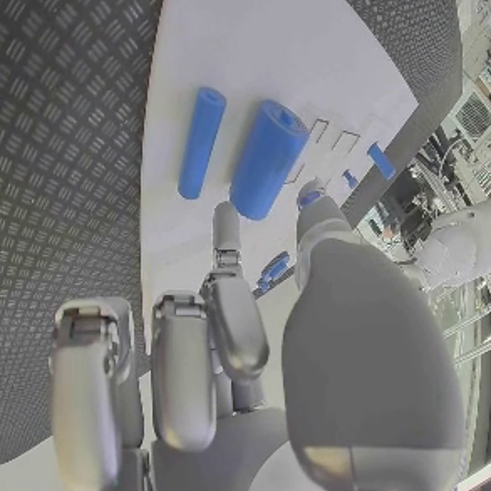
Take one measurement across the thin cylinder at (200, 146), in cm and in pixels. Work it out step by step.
Physical size ≈ 4.8 cm
Endpoints: (189, 197), (213, 89)
Size in the image = √((213 − 189)² + (197 − 89)²) = 111 px
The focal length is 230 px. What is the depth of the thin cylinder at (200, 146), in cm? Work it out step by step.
Depth = focal length × physical size ÷ size in the image = 230 × 4.8 ÷ 111 = 9.9 cm
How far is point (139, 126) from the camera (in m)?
0.088
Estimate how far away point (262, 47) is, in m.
0.092
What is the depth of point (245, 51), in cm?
8.9
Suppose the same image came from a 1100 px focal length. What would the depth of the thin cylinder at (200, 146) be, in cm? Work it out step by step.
Depth = focal length × physical size ÷ size in the image = 1100 × 4.8 ÷ 111 = 47.6 cm
